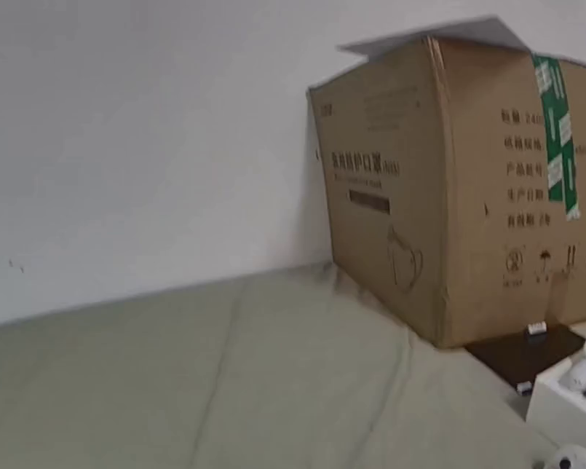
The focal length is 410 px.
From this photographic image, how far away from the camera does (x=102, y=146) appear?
3.412ft

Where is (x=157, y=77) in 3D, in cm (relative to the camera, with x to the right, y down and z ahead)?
(-32.9, -43.9, 105.3)

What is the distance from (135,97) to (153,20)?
0.762ft

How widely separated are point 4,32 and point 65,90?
0.877ft

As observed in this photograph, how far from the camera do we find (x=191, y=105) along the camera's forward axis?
1.090 m

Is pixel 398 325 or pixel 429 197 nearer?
pixel 429 197

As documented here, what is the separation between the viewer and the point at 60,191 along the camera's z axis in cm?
102.3

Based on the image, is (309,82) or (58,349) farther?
(309,82)

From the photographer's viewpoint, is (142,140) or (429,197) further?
(142,140)

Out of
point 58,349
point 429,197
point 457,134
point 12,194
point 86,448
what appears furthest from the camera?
point 12,194

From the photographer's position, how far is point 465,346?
0.698 meters

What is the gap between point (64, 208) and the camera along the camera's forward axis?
1032 mm

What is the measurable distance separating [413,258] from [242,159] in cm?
57.2

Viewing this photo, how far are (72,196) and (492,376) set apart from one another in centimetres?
106.6

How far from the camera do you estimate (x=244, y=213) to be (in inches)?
46.34

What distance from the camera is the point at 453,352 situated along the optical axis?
0.676 m

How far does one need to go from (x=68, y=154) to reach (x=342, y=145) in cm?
71.4

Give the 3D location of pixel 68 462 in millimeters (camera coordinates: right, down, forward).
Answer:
(-280, 291, 416)

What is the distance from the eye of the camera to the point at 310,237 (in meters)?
1.242

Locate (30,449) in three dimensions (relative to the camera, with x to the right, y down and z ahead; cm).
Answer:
(-35.9, 29.6, 43.7)

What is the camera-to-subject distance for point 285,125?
3.833 ft

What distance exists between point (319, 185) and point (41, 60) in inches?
33.39

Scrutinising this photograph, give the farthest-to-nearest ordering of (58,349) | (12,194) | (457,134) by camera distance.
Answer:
(12,194), (58,349), (457,134)
